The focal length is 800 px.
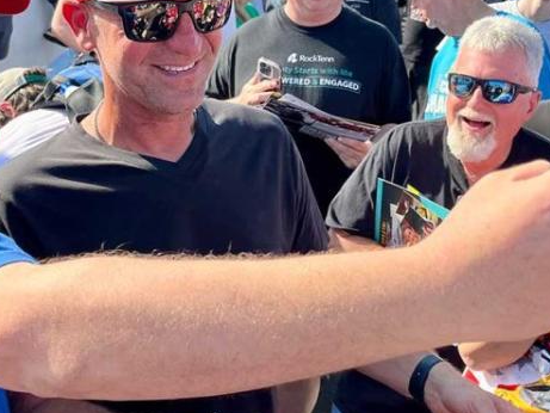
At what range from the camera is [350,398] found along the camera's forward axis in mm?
2621

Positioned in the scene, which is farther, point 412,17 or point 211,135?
point 412,17

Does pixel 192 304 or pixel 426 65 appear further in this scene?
pixel 426 65

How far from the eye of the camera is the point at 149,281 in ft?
2.62

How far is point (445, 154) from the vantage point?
260cm

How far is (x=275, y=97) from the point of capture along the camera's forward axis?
3.19m

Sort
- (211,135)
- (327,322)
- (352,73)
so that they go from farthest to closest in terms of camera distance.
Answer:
(352,73) → (211,135) → (327,322)

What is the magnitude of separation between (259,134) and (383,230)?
667 millimetres

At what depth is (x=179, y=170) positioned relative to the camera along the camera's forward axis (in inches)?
74.0

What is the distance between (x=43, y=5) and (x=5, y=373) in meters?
8.27

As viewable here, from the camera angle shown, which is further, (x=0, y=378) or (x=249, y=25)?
(x=249, y=25)

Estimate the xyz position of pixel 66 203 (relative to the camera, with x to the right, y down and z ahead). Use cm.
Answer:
(-48, -1, 179)

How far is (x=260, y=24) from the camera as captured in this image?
3.86 meters

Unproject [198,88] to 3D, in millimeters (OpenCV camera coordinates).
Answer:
(-189, -290, 1950)

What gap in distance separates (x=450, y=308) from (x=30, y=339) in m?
0.41

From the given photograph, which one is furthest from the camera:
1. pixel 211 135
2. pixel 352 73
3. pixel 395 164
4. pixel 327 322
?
pixel 352 73

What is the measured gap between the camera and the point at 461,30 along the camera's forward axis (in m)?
4.72

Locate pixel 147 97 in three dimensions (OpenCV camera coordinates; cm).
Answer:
(-31, -26, 188)

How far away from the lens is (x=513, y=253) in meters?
0.69

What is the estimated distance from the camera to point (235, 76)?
3741 millimetres

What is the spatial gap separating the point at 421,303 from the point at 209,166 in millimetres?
1235

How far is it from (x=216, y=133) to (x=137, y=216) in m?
0.33

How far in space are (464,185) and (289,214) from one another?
28.4 inches
